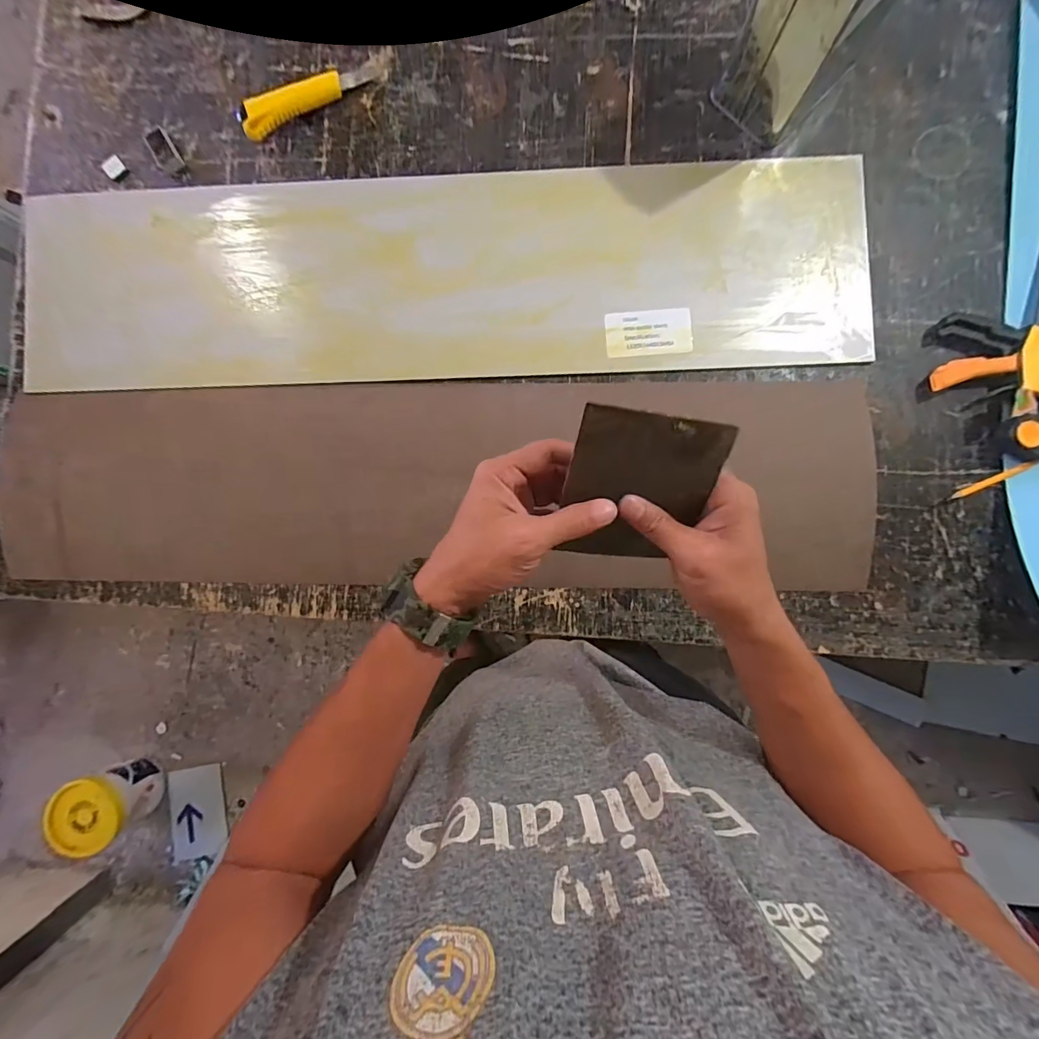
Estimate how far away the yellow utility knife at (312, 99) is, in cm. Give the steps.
Opposite edges: (244, 134), (374, 66)
Physical size parallel to the image plane ≈ 18.0 cm
Size in pixels = sqrt((374 - 244)^2 + (134 - 66)^2) = 147 px
Focal length ≈ 470 px
Distance from the camera = focal length * physical size / size in pixels = 470 * 18.0 / 147 = 57.6 cm
